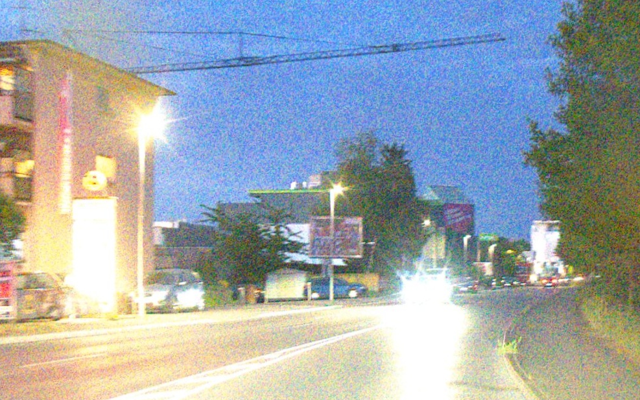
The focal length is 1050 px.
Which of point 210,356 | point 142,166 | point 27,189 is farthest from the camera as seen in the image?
point 142,166

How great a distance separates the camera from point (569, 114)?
107 feet

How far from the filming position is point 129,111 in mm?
48791

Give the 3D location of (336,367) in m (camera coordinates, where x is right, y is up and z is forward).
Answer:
(0.26, -2.47, 16.11)

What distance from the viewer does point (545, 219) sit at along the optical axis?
48.1m

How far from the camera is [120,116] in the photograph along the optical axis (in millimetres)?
47923

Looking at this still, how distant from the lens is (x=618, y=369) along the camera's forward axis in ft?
48.8

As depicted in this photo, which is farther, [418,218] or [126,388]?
[418,218]

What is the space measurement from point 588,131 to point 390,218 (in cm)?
4149

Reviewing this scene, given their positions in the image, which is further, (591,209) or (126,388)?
(591,209)

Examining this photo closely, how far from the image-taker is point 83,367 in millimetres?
16134

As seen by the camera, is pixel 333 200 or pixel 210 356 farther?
pixel 333 200

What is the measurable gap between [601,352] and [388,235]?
55863 millimetres

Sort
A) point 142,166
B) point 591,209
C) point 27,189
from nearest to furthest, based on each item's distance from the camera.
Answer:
1. point 591,209
2. point 27,189
3. point 142,166

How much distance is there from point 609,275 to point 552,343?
22.2 metres

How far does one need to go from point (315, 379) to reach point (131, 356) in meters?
5.27

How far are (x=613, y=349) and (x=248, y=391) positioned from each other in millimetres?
7979

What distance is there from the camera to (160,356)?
18426mm

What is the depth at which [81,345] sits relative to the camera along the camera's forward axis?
67.9ft

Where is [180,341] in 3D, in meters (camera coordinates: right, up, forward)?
(-3.00, -2.91, 22.40)

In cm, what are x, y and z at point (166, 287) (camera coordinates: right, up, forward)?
(-559, -303, 3790)

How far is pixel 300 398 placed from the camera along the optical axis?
1227cm

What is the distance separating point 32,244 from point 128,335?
1764cm
